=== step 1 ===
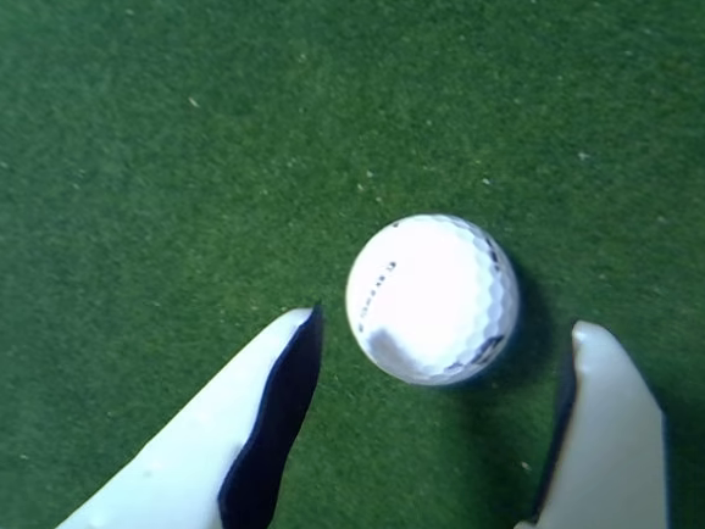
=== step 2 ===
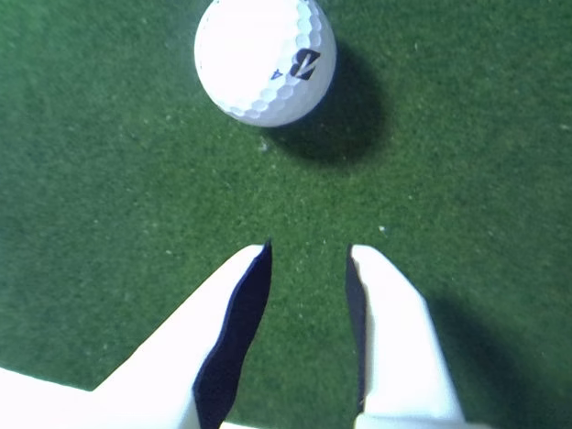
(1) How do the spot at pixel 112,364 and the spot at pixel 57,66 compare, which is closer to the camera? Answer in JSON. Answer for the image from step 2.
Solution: {"answer": "spot at pixel 57,66"}
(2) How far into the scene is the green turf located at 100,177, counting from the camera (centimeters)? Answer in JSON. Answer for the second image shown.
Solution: {"answer_cm": 14.3}
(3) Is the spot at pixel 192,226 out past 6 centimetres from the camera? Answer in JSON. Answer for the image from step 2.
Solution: {"answer": true}
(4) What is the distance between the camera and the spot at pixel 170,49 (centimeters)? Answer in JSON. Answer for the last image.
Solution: {"answer_cm": 13.6}
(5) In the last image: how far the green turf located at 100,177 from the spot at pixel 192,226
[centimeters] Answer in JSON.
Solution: {"answer_cm": 4.8}
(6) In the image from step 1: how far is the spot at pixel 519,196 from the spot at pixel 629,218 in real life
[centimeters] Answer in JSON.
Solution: {"answer_cm": 3.1}
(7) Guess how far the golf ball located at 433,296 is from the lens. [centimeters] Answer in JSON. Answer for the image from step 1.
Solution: {"answer_cm": 11.3}
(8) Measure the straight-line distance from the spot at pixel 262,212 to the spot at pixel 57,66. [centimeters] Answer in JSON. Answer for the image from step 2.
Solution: {"answer_cm": 10.9}
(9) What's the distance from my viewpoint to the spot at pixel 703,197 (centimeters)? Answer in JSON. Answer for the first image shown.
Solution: {"answer_cm": 13.3}
